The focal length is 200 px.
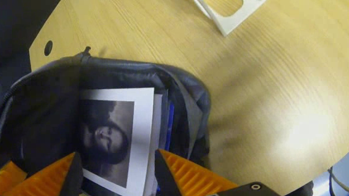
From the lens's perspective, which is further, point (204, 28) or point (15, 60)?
point (15, 60)

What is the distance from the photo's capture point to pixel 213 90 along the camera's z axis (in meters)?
0.27

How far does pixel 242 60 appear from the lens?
0.828ft

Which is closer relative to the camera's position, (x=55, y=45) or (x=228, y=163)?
(x=228, y=163)

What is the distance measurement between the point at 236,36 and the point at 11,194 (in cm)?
30.4

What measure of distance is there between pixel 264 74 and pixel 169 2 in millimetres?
210

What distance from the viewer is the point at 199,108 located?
259mm

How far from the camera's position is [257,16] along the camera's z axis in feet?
0.77

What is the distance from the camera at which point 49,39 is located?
0.50 meters

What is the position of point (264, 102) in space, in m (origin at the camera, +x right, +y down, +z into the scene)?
(0.123, 0.009, 0.239)

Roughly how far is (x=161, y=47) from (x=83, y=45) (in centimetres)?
22.2

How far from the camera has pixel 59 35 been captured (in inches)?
18.37

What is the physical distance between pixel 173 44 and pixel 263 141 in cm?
21.5

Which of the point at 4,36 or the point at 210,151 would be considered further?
the point at 4,36

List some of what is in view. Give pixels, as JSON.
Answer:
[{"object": "grey fabric schoolbag", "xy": [40, 104]}]

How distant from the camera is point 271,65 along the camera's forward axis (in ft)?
0.77

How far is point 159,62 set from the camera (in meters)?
0.31

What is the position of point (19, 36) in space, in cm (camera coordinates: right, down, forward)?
(-54.3, -25.0, 48.9)
